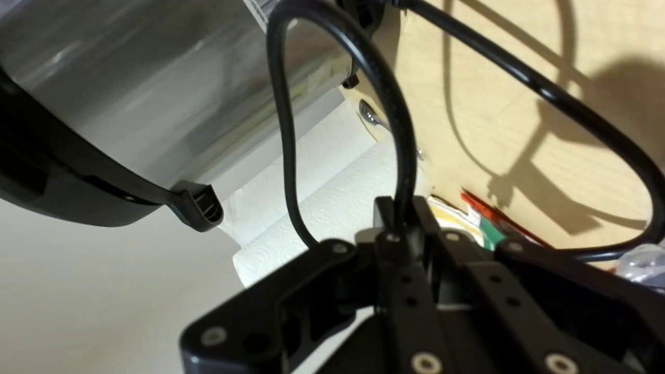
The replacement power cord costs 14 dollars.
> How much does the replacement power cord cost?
The replacement power cord costs 14 dollars.
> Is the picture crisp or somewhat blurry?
Somewhat blurry
> For the surface at x=446, y=351 and the silver cooker seen at x=145, y=94, whose distance to the camera is larger?
the silver cooker seen at x=145, y=94
> Find the depth of the surface at x=193, y=221. Use centimeters. Roughly is fine. Say it as you would aloud.
twenty-nine centimetres
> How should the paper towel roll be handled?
Grip gently and keep it dry
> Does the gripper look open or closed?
It looks closed
> Does the surface at x=321, y=245 lie farther from the camera than the surface at x=314, y=186?
no
